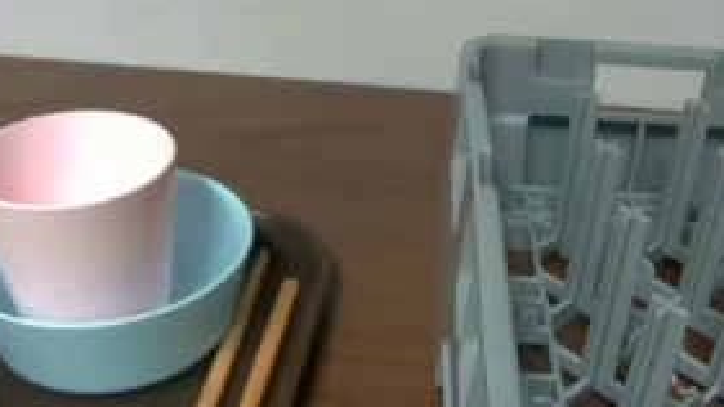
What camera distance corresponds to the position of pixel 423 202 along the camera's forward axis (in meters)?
0.48

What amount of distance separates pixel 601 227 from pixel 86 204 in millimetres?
211

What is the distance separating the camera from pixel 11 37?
25.01 inches

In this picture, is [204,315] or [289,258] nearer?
[204,315]

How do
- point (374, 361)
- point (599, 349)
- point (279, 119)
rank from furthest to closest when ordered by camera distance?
point (279, 119)
point (374, 361)
point (599, 349)

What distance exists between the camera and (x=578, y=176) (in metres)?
0.42

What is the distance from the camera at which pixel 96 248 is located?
30.6 cm

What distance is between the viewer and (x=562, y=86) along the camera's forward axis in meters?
0.44

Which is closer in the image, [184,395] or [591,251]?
[184,395]

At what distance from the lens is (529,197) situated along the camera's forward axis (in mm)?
458

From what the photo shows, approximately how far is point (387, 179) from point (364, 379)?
174 millimetres

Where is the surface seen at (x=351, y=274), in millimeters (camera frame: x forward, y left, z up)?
(416, 4, -35)

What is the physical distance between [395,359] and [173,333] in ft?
0.32

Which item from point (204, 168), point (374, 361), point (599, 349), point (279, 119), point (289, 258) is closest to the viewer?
point (599, 349)

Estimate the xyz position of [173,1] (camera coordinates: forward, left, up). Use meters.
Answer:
(0.605, 0.133, 0.144)

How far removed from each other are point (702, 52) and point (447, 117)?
197 mm

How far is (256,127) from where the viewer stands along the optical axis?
553 millimetres

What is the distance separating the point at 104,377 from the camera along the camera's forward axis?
12.83 inches

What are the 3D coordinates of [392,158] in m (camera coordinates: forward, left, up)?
(0.524, -0.020, 0.028)

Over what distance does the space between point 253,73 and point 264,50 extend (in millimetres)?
21

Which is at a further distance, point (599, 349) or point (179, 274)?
point (179, 274)

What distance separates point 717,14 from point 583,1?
3.66 inches

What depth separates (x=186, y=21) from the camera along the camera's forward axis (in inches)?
24.09
